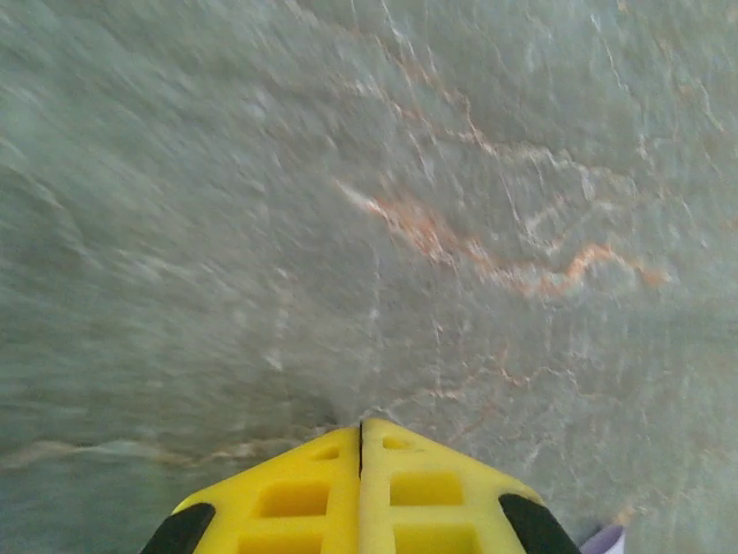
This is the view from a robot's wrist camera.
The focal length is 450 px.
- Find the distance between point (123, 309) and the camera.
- 0.070 metres
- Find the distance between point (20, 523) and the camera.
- 0.063 metres
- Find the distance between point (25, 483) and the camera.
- 0.063 metres
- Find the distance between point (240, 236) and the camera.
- 0.080 metres
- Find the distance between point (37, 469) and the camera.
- 0.064 metres
